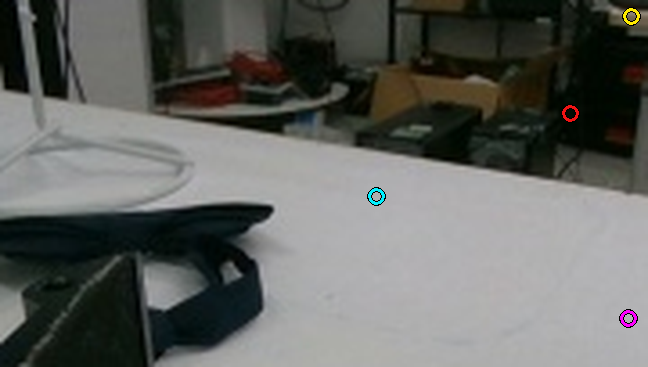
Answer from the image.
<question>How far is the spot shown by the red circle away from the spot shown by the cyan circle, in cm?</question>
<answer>259 cm</answer>
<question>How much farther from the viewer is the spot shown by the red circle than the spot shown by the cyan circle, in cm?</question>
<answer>243 cm</answer>
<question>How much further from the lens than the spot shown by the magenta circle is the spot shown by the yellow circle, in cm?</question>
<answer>106 cm</answer>
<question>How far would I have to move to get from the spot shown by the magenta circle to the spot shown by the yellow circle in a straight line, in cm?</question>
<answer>118 cm</answer>
